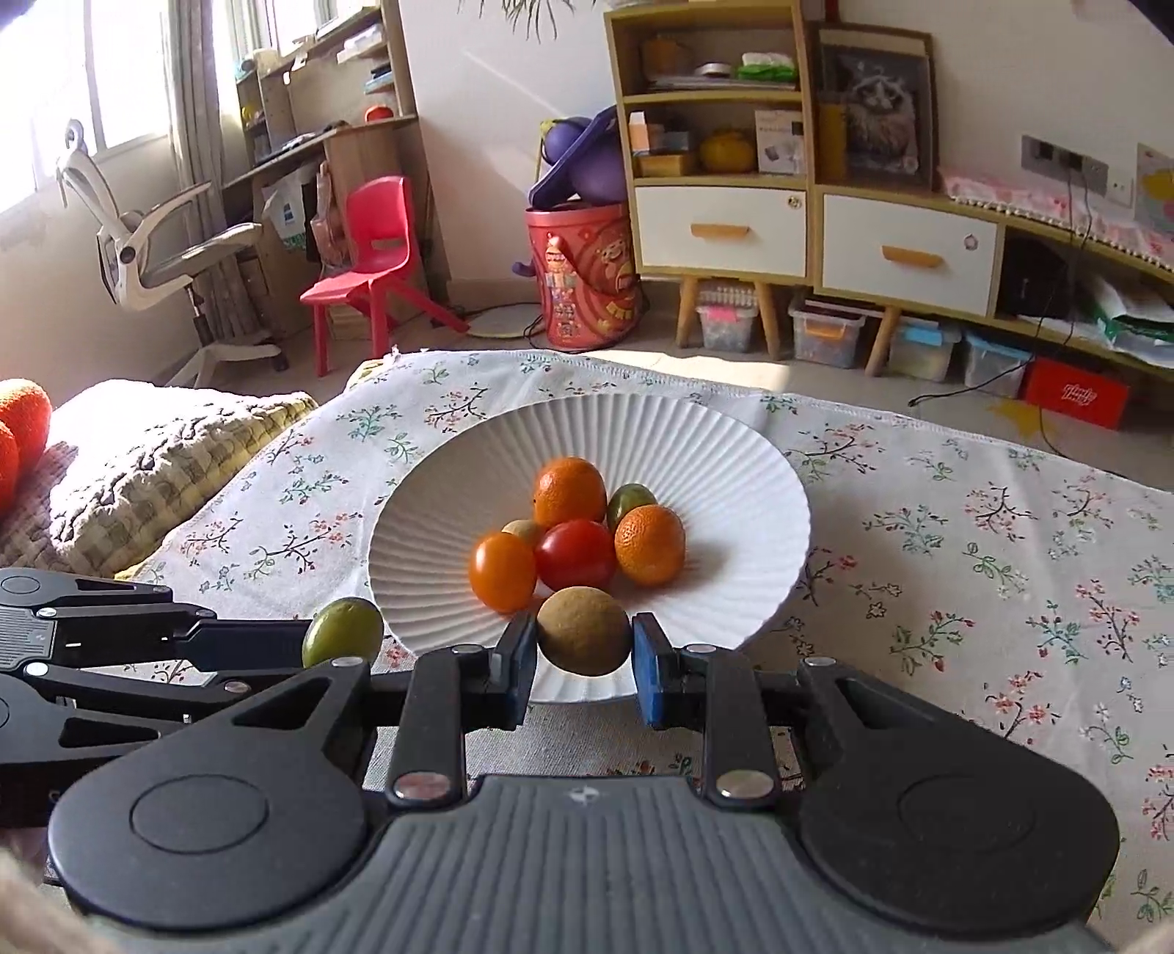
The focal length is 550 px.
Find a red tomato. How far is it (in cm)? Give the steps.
Pixel: (577, 555)
Endpoints: (536, 556), (614, 553)
Span in pixels = √((614 − 536)² + (556 − 553)²) = 78 px
Actual span ≈ 3.5 cm
Depth = focal length × actual span / span in pixels = 550 × 3.5 / 78 = 24.7 cm
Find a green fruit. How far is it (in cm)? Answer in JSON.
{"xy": [348, 627], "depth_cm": 16.3}
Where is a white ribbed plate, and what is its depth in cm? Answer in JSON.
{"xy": [735, 492], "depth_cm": 26.9}
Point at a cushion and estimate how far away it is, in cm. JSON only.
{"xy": [136, 455], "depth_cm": 35.4}
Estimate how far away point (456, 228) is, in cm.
154.7
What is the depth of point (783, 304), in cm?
108.8
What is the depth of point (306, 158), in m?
1.339
